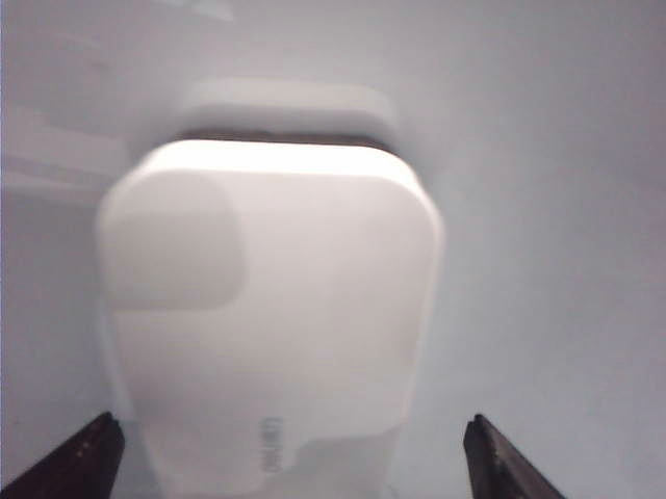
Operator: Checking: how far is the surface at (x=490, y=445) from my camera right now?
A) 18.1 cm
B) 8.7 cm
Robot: B
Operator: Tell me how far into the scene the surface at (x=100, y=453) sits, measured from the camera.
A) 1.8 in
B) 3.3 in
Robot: B
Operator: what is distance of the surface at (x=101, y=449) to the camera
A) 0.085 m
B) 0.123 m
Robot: A
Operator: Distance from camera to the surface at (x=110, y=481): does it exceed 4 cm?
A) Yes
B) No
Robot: A
